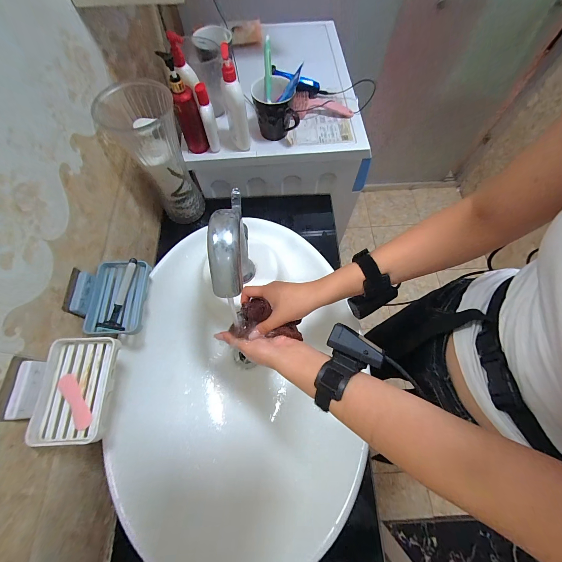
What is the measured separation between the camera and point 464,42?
3.549ft

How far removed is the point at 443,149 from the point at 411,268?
1565 millimetres

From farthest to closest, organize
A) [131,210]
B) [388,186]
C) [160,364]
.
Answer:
[388,186], [131,210], [160,364]

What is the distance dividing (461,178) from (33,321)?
2.00 meters

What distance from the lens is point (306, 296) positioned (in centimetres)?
36.3

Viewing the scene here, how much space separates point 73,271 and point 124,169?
27.2 centimetres

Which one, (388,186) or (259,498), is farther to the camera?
(388,186)

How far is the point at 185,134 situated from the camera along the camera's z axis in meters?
0.62

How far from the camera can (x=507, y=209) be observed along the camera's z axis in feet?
0.92

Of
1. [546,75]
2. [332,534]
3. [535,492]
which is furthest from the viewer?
[546,75]

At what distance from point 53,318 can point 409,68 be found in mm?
1541

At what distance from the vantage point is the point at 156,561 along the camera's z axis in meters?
0.35

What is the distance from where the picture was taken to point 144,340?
0.50m

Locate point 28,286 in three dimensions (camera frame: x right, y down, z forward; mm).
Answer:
(-320, 7, 337)

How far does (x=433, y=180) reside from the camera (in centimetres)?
162.5

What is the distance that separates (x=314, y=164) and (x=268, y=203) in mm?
158

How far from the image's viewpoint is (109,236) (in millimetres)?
518

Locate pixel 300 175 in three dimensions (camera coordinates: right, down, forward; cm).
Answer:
(5.2, -28.4, 71.7)

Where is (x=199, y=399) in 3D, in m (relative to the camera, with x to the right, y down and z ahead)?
(-0.160, 0.234, 0.523)

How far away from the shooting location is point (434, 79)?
121.5 cm

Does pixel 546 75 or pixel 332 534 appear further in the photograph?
pixel 546 75

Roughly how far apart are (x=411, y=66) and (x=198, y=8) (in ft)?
3.01
